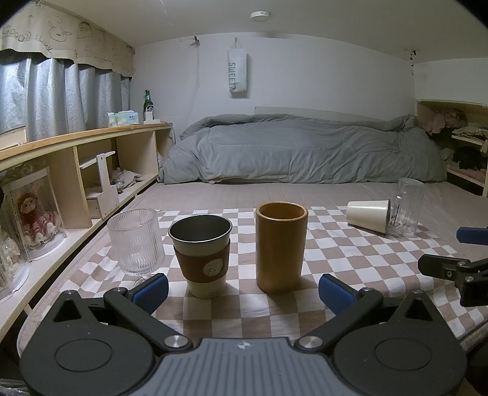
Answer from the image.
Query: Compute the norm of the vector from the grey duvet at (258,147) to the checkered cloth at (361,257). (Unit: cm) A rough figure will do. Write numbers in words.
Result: ninety centimetres
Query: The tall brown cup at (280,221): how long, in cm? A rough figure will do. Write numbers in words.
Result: thirteen centimetres
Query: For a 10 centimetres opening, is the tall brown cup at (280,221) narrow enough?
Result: yep
